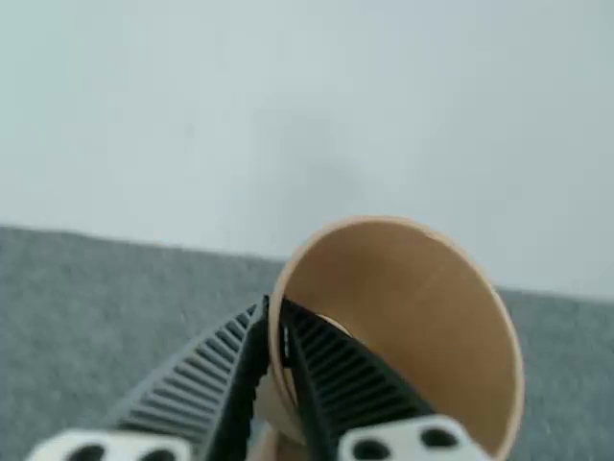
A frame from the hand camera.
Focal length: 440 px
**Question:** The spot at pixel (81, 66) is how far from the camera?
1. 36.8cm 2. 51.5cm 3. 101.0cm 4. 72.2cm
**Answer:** 1.

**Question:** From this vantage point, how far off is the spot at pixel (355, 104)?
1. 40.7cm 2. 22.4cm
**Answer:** 1.

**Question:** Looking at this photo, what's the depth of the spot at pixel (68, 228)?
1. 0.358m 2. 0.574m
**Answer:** 1.

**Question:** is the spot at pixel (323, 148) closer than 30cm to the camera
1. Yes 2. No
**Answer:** 2.

